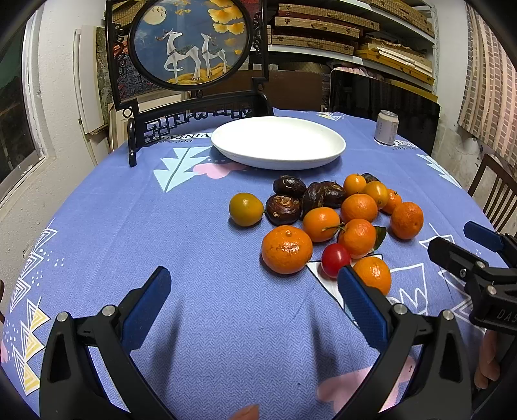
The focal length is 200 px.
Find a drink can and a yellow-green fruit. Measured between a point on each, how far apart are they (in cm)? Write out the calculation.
Drink can: at (386, 127), depth ≈ 41.6 cm
Yellow-green fruit: at (246, 209), depth ≈ 20.4 cm
Offset in the image plane ≈ 42.5 cm
Depth offset = 41.6 - 20.4 = 21.2 cm
Total distance = sqrt(offset in the image plane^2 + depth offset^2) = sqrt(42.5^2 + 21.2^2) = 47.5 cm
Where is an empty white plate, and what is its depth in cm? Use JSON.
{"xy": [278, 147], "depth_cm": 37.4}
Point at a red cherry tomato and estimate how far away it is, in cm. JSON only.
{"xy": [336, 260], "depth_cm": 15.8}
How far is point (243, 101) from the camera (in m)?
0.483
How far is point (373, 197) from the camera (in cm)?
21.0
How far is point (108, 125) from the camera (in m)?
1.052
